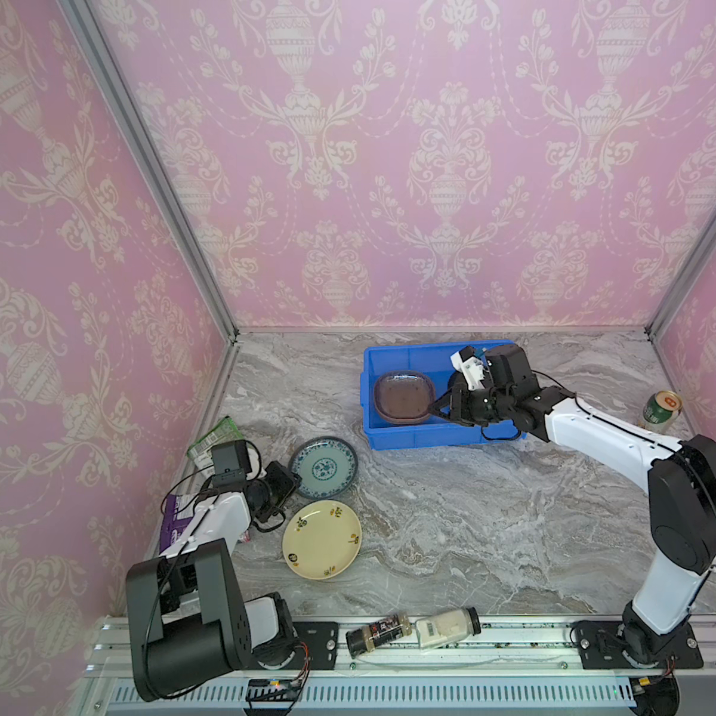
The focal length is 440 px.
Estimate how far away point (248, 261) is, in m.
1.10
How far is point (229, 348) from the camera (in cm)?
126.8
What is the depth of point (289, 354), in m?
1.19
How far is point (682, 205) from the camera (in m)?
0.98
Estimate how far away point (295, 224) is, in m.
1.02
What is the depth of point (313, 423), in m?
1.05
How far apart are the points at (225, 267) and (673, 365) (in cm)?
120.5
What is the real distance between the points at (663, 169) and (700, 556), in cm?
79.2
